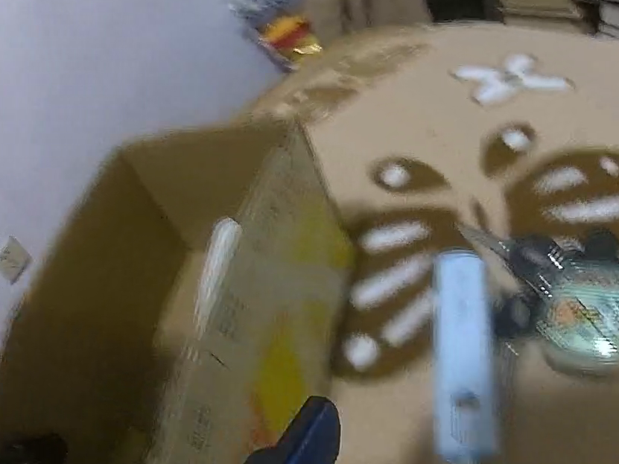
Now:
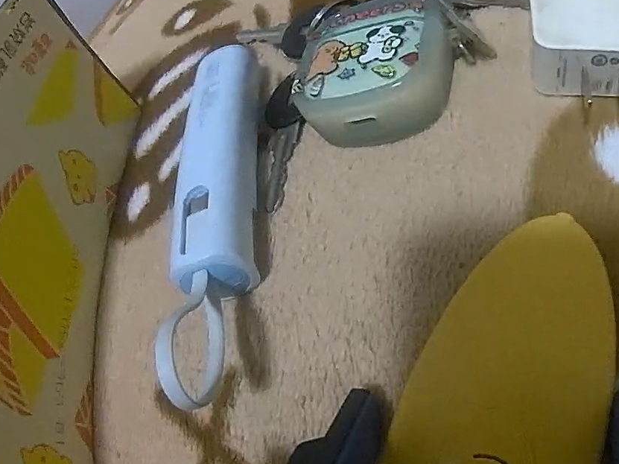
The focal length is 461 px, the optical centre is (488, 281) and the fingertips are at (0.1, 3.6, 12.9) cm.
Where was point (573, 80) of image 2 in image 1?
out of view
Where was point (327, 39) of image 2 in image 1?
[567, 294]
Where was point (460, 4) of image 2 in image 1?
out of view
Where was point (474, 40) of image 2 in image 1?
out of view
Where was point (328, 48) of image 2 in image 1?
[569, 303]
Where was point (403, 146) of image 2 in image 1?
[604, 385]
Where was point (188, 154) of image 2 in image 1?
[448, 353]
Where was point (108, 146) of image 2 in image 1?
[334, 291]
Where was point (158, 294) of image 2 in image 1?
[390, 444]
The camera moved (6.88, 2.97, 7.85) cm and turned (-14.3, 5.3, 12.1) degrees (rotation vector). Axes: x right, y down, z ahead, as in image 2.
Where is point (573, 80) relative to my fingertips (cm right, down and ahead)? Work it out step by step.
In image 1: out of view, so can't triangulate
Depth by eye ≈ 13.5 cm
Right of the camera ≈ 2.7 cm
Down from the camera ≈ -6.4 cm
From the fingertips = (right, down, depth) - fingertips = (2.7, -6.4, 13.5) - (0.1, 3.6, 12.9) = (2.6, -10.0, 0.6) cm
Between the fingers? no
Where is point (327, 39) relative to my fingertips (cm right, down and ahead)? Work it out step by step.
In image 1: (567, 294)
Lens distortion: too large to triangulate
Depth by eye ≈ 13.9 cm
Right of the camera ≈ -5.7 cm
Down from the camera ≈ -8.5 cm
From the fingertips = (right, down, depth) - fingertips = (-5.7, -8.5, 13.9) - (0.1, 3.6, 12.9) = (-5.8, -12.1, 1.0) cm
Between the fingers? no
